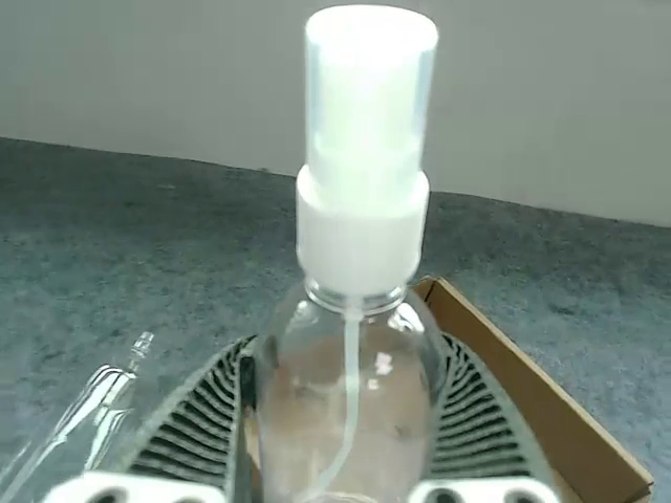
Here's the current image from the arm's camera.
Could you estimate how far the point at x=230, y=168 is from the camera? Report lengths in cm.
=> It's 42.1 centimetres away.
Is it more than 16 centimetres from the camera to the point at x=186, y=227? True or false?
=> True.
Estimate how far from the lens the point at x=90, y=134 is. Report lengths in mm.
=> Roughly 402 millimetres from the viewpoint.
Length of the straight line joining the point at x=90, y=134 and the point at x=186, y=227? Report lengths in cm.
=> About 13.3 centimetres apart.
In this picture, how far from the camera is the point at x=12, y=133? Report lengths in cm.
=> Around 39.9 centimetres.
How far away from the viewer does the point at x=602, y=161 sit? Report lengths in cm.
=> 42.6 centimetres.
